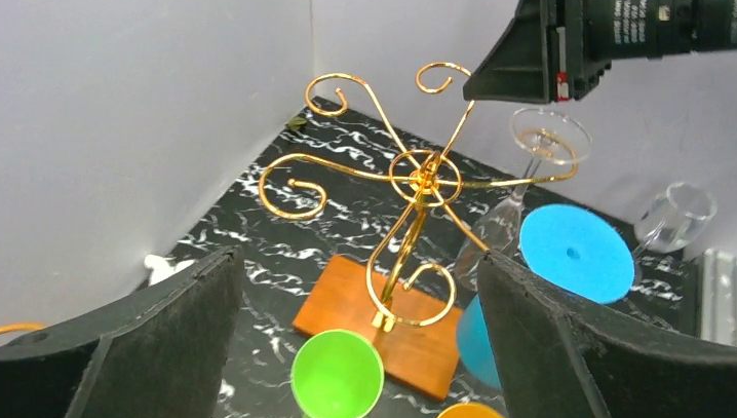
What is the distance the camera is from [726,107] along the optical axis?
0.55 metres

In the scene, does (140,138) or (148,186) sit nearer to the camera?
(140,138)

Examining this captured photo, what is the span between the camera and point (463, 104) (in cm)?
73.3

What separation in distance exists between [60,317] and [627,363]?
61.3 cm

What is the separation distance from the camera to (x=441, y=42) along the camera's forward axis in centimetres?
67.7

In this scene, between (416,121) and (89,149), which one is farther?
(416,121)

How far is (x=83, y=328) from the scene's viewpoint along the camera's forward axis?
0.08 metres

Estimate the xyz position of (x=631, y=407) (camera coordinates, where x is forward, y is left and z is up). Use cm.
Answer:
(6.4, -3.8, -2.9)

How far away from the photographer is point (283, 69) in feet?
2.46

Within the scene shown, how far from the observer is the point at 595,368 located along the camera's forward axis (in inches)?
2.92

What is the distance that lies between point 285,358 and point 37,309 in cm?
28.5

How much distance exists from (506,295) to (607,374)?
0.05 m

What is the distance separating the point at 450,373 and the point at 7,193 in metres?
0.51

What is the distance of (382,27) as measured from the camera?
70.5 centimetres

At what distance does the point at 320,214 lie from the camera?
2.329 feet

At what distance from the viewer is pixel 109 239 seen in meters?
0.54

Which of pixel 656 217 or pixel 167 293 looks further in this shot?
pixel 656 217

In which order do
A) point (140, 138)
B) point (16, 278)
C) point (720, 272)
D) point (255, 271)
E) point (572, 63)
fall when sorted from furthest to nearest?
point (720, 272) → point (255, 271) → point (140, 138) → point (16, 278) → point (572, 63)

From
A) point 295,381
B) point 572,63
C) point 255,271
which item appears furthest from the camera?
point 255,271

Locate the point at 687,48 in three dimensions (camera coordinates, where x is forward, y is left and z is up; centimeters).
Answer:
(25.4, -18.5, 9.3)

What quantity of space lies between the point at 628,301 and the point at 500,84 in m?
0.48

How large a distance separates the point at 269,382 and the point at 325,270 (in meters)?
0.16

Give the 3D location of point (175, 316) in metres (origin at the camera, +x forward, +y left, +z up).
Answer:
(0.097, 0.042, -0.024)
